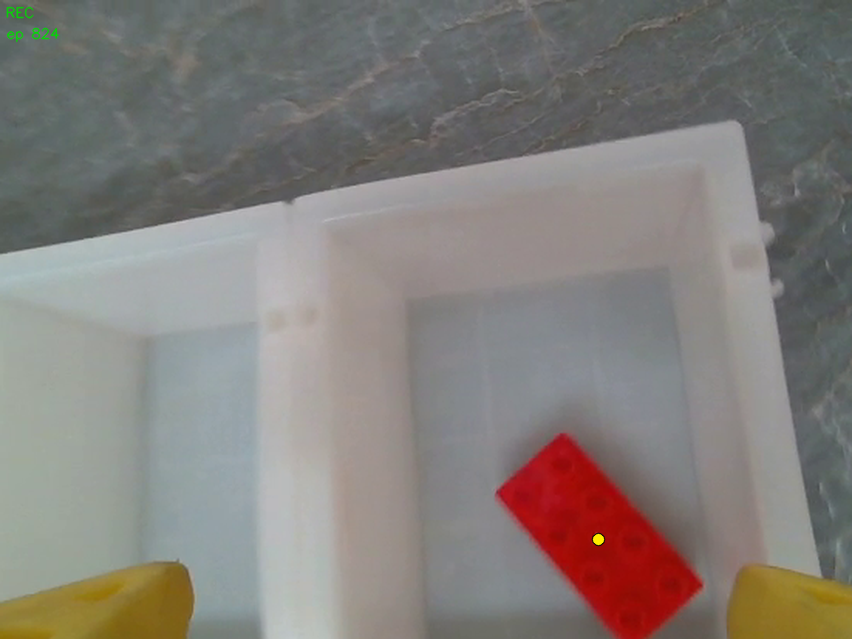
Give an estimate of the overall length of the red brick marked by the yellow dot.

6 cm

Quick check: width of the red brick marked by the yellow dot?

3 cm

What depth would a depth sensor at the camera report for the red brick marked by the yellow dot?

19 cm

